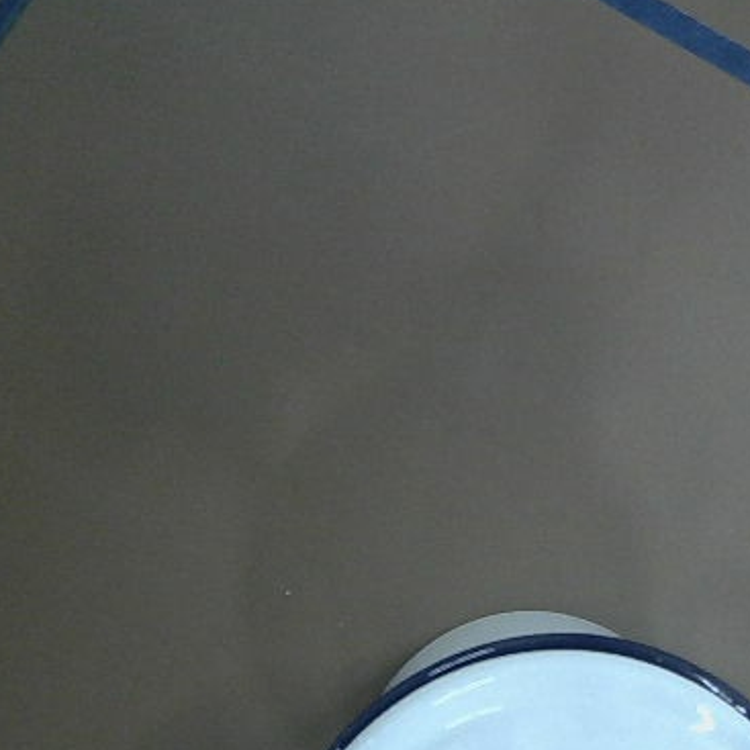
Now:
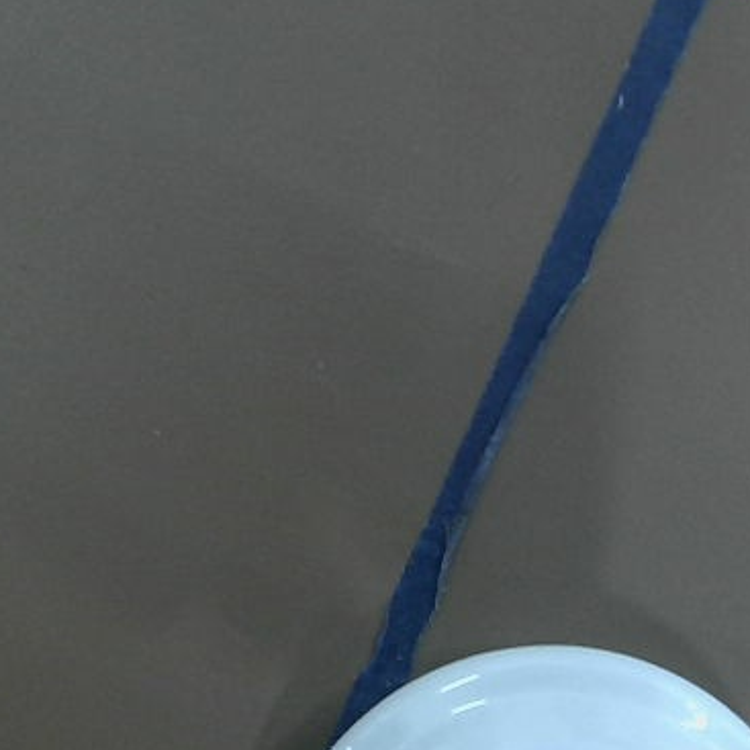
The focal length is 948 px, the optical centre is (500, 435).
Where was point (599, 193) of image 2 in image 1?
out of view
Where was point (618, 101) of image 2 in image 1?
out of view
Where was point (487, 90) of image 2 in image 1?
out of view
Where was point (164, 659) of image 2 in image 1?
out of view
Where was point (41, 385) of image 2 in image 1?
out of view
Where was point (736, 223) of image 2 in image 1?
out of view
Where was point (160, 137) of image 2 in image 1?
out of view
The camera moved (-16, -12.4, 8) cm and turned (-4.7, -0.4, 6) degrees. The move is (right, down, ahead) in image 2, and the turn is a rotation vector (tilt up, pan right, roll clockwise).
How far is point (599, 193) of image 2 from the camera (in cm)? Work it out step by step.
Same point in image 1: out of view, so can't triangulate
Depth by eye ≈ 19.8 cm
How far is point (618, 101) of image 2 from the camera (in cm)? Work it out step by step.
Same point in image 1: out of view, so can't triangulate
Depth by eye ≈ 19.8 cm
